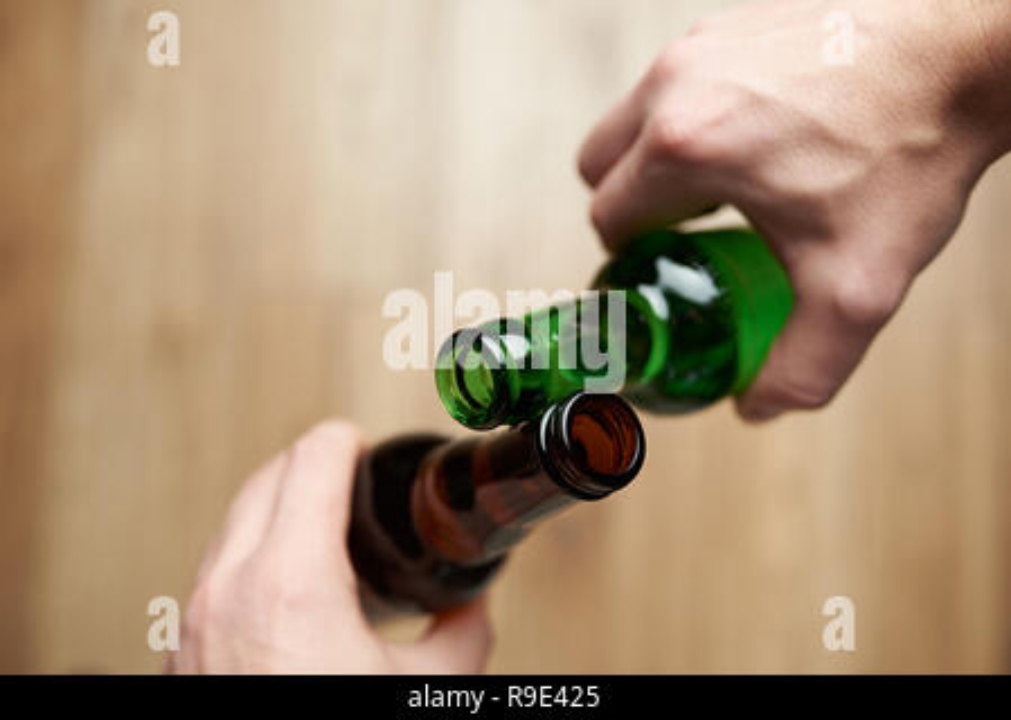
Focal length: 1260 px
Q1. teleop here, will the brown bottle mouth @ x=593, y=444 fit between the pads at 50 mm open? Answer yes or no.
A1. yes

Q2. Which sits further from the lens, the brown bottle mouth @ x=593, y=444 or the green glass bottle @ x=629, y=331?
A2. the green glass bottle

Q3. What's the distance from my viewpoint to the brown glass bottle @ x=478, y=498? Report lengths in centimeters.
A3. approx. 35.3 cm

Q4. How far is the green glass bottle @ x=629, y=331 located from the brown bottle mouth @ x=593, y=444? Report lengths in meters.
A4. approx. 0.091 m

